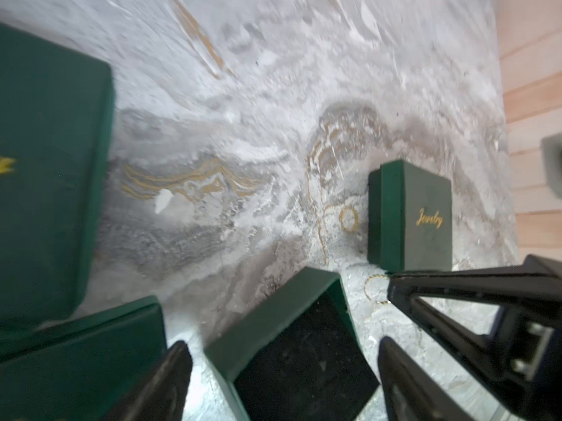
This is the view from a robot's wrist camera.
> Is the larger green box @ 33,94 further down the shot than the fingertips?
no
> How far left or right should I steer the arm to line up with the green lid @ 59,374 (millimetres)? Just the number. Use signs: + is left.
+81
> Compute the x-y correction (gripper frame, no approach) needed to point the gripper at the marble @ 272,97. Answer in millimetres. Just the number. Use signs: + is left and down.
[+8, -82]
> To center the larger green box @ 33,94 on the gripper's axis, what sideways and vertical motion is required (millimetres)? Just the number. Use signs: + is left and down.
[+77, -87]
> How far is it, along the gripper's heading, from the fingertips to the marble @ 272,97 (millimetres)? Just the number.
119
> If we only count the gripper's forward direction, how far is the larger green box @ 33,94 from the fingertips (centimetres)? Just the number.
1.9
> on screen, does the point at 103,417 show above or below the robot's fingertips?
below
